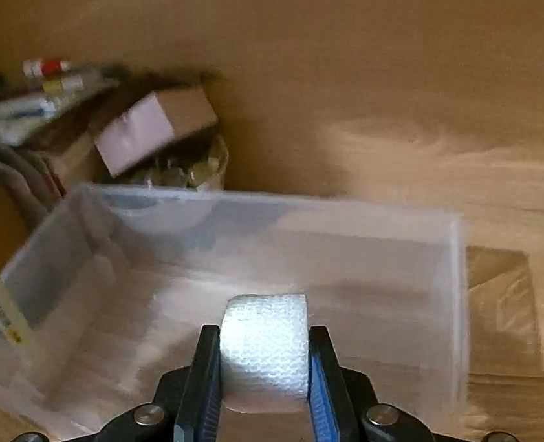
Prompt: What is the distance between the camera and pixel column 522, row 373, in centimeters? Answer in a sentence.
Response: The range from the camera to pixel column 522, row 373 is 19.2 cm.

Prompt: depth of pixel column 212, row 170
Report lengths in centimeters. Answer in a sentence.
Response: The estimated depth of pixel column 212, row 170 from the camera is 29.4 cm.

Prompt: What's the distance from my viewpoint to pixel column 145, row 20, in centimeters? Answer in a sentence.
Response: Pixel column 145, row 20 lies at roughly 28.9 cm from the camera.

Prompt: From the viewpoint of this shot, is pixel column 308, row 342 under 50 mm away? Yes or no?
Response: No.

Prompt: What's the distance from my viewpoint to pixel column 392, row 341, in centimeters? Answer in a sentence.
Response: The camera is separated from pixel column 392, row 341 by 22.7 cm.

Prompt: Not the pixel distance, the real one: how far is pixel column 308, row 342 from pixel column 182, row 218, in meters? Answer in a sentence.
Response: The distance from pixel column 308, row 342 to pixel column 182, row 218 is 0.170 m.

